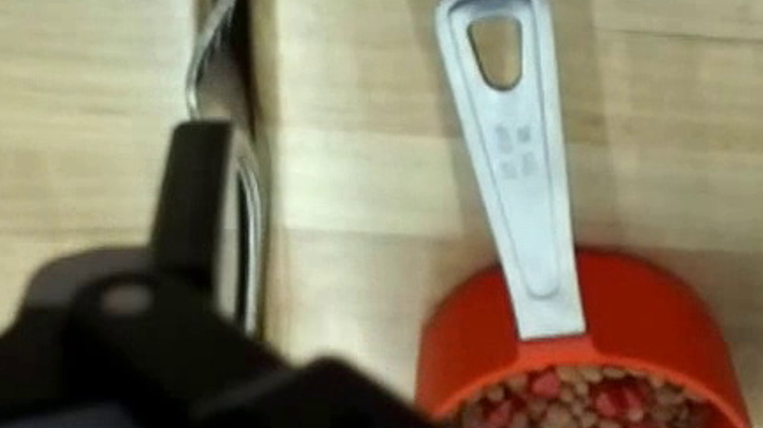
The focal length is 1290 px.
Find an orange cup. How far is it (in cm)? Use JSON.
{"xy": [651, 330], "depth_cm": 26.1}
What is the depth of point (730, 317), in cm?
28.8
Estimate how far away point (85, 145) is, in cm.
27.5
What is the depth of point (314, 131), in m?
0.270
